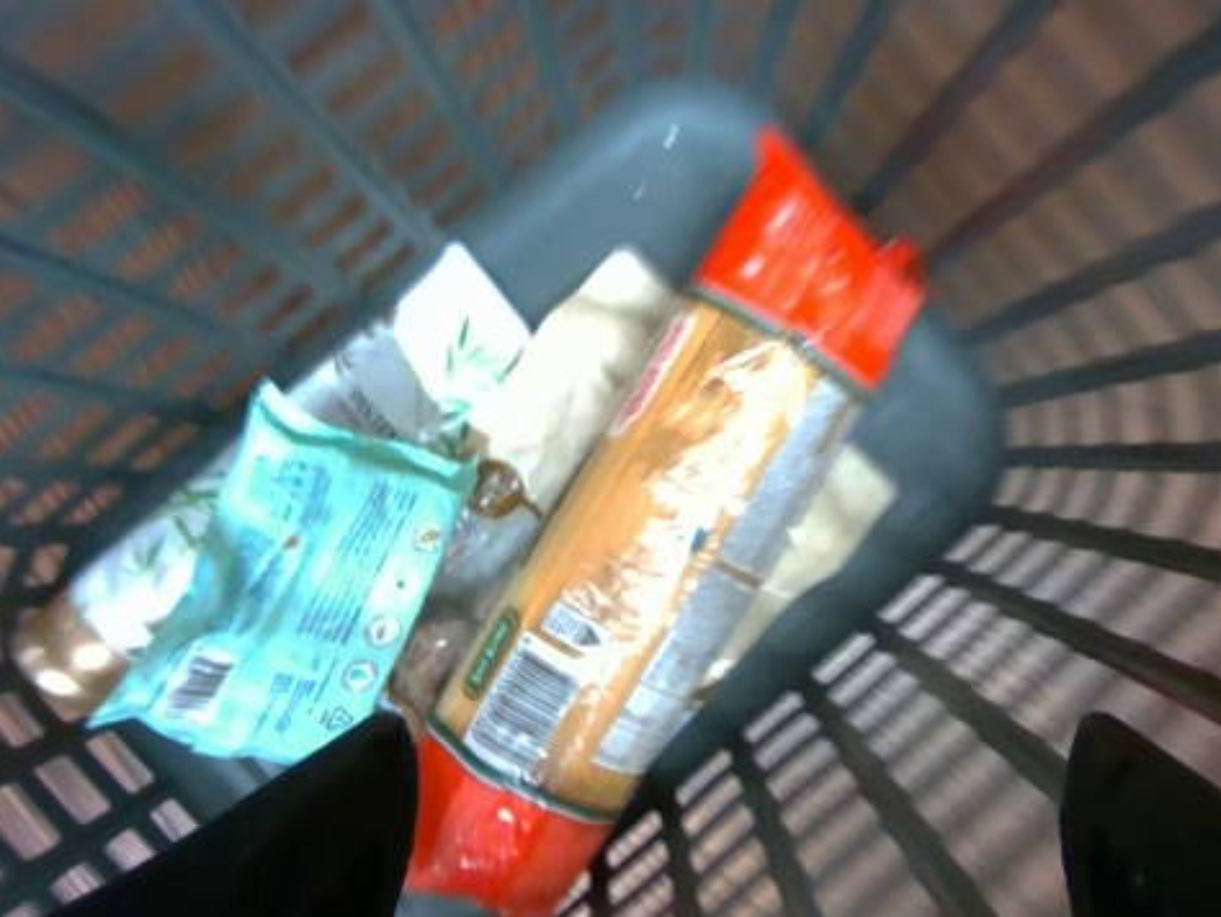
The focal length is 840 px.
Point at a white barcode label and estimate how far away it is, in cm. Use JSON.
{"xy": [526, 704], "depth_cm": 29.3}
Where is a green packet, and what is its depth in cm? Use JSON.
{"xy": [256, 678], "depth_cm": 28.8}
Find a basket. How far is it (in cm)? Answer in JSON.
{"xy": [1201, 434], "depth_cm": 24.1}
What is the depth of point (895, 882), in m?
0.217
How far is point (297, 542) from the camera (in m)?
0.287
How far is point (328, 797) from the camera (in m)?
0.076
